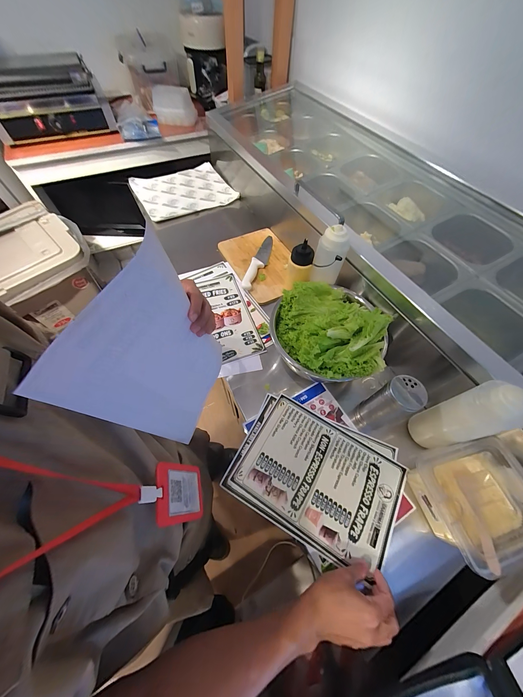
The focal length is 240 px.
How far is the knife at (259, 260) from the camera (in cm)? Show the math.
Edge pixels: (272, 240), (241, 287)
Actual size across the view: about 17.6 cm
Apparent size = sqrt((272 - 241)^2 + (287 - 240)^2) = 56 px
Depth = focal length * actual size / apparent size = 240 * 17.6 / 56 = 75.4 cm
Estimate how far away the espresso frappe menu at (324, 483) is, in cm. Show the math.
Edge pixels: (240, 447), (395, 521)
Actual size across the view: about 34.2 cm
Apparent size = sqrt((395 - 240)^2 + (521 - 447)^2) = 172 px
Depth = focal length * actual size / apparent size = 240 * 34.2 / 172 = 47.7 cm
